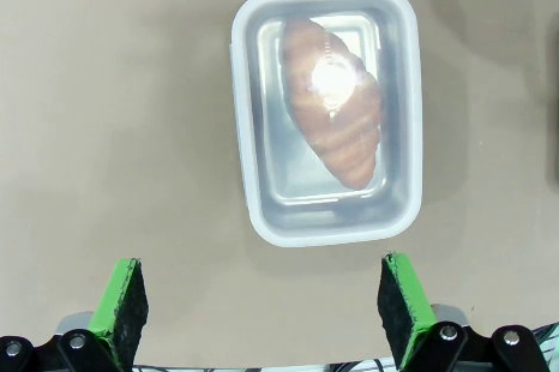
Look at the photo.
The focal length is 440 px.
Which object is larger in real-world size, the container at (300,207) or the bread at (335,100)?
the container
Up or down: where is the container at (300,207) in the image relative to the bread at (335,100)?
down
